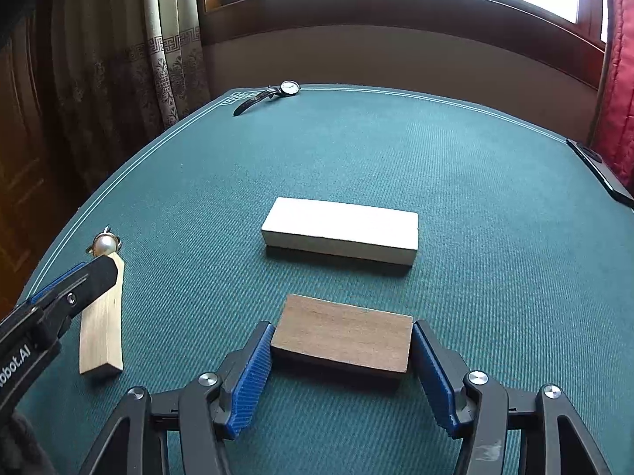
Along its longest axis, how long is the white block near <339, 229> in meters? Use a full sentence. Answer: Along its longest axis, the white block near <339, 229> measures 0.090 m.
